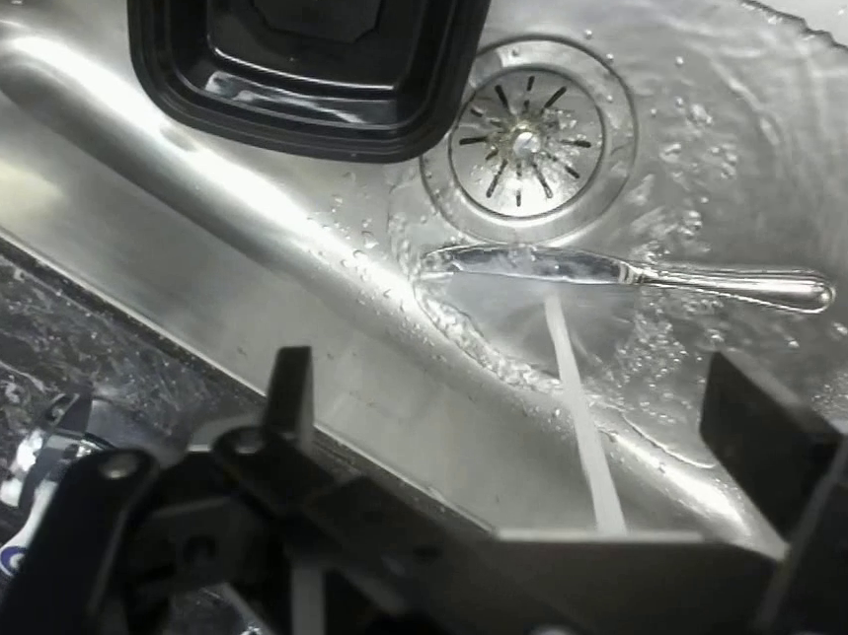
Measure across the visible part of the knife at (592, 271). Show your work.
Actual size: about 23.0 cm
Edge pixels: (423, 257), (834, 293)
Size in pixels = sqrt((834 - 423)^2 + (293 - 257)^2) = 413 px
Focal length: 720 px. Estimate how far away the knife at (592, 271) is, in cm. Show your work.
Distance from the camera = focal length * actual size / size in pixels = 720 * 23.0 / 413 = 40.1 cm
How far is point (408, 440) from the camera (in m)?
0.358
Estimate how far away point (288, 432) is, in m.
0.124
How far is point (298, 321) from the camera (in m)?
0.369
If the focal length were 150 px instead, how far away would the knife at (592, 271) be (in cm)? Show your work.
Distance from the camera = focal length * actual size / size in pixels = 150 * 23.0 / 413 = 8.4 cm
